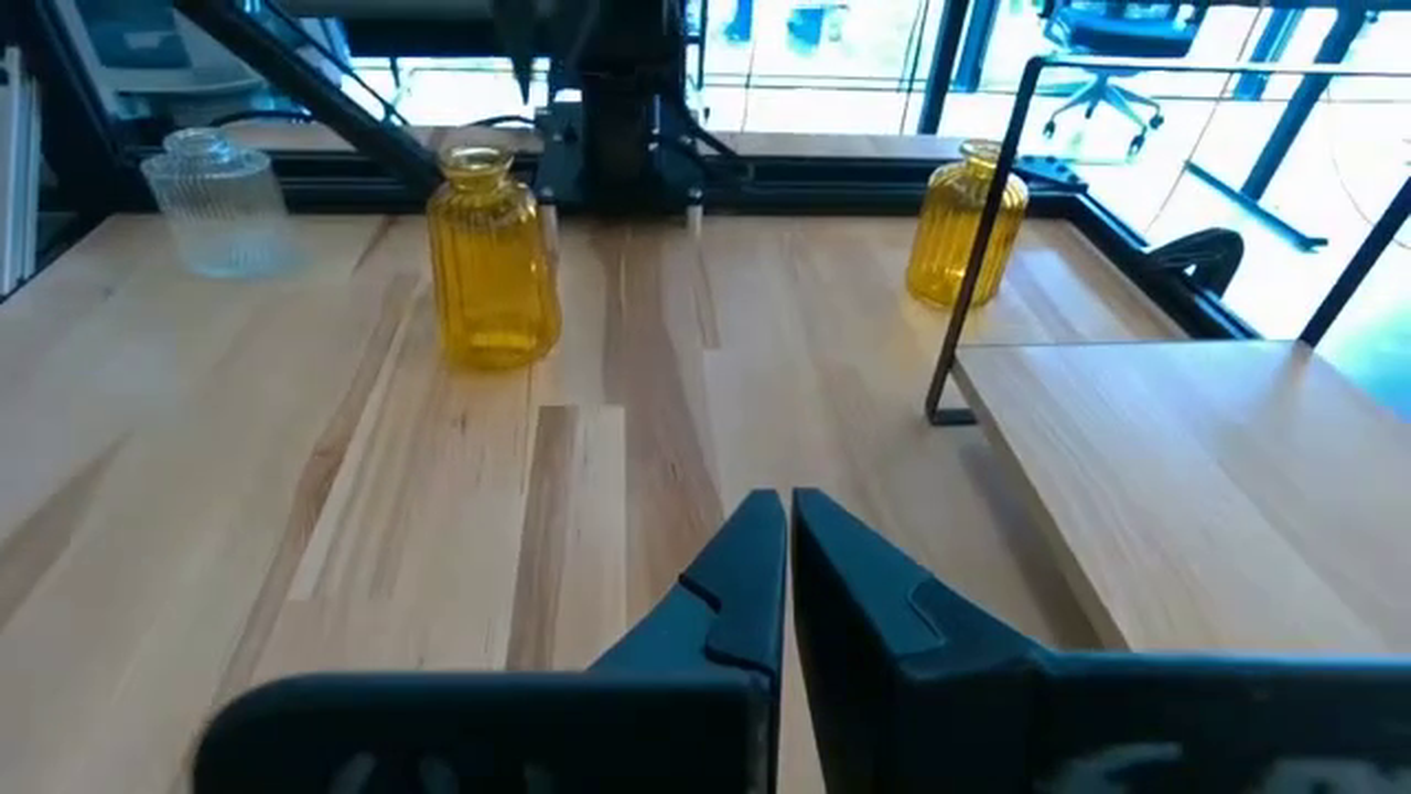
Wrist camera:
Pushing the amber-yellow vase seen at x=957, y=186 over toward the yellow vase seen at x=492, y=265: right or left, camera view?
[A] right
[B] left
[B]
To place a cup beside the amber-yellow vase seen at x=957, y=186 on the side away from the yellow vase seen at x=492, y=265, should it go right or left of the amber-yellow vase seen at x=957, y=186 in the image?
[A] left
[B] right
[B]
